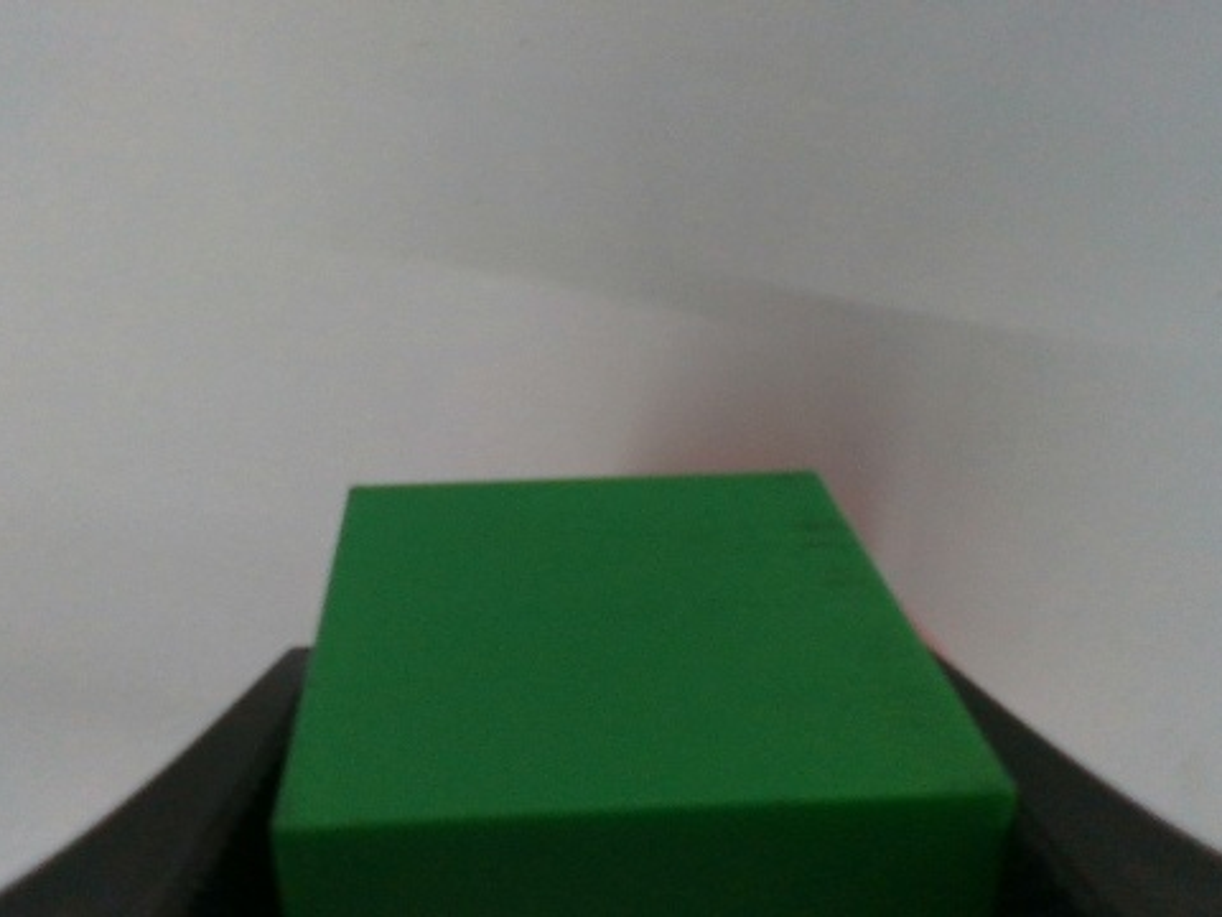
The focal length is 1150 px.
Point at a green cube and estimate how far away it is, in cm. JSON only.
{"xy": [637, 724], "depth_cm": 8.8}
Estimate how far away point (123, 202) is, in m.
0.186
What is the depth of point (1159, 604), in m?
0.198
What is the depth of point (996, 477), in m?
0.194
